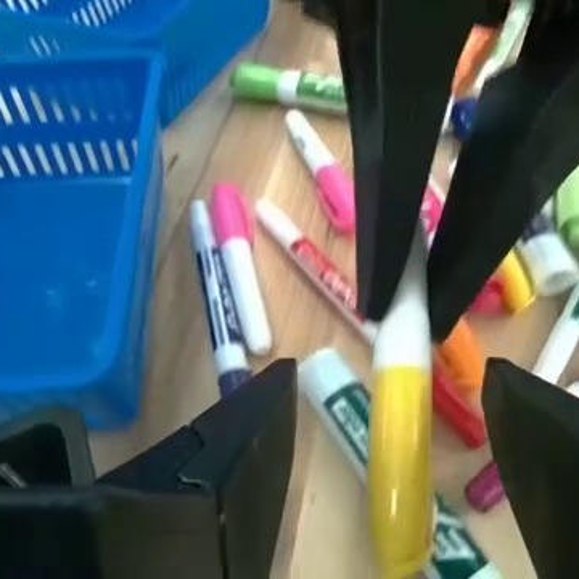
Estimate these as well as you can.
(1) Side of the orange cap at (459, 351) with respect to the end effector: left or right? Return JSON.
Solution: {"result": "right"}
(2) Estimate how far from the lens the orange cap at (459, 351) is. Measure in centimetres. Roughly is fine. Return JSON.
Solution: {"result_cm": 19}
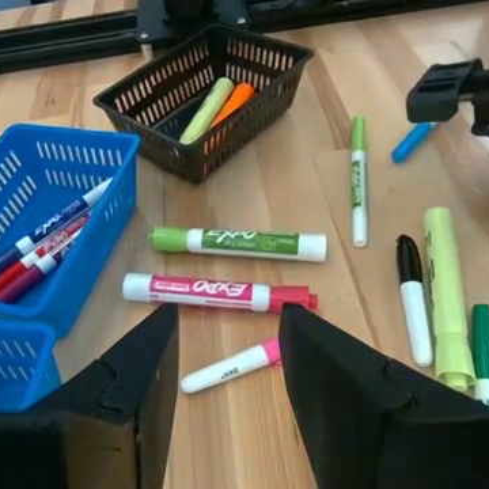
(3) Side of the green marker at (302, 246) with respect to the end effector: left or right? Return JSON.
Solution: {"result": "right"}
(4) Estimate how far from the lens the basket at (151, 103) is. Measure in centimetres. Roughly is fine. Return JSON.
Solution: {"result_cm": 40}
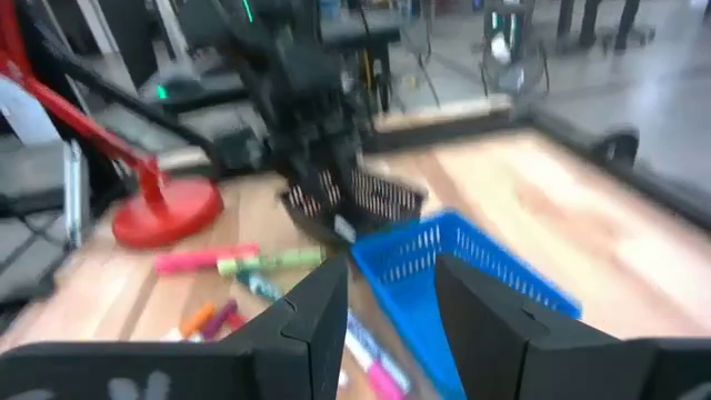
(5) Side of the pink-red marker at (183, 261) with respect to the end effector: left or right? Return JSON.
Solution: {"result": "left"}
(6) Estimate how far from the lens the blue basket at (396, 253) is. Measure in centimetres. Roughly is fine. Return JSON.
Solution: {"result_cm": 35}
